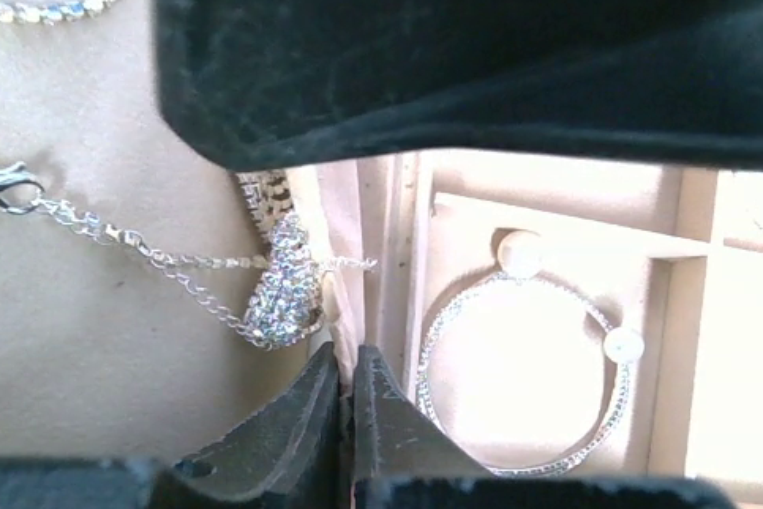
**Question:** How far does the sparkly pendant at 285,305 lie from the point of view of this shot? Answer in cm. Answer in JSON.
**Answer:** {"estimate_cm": 12.6}

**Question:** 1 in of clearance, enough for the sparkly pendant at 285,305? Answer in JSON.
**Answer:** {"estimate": true}

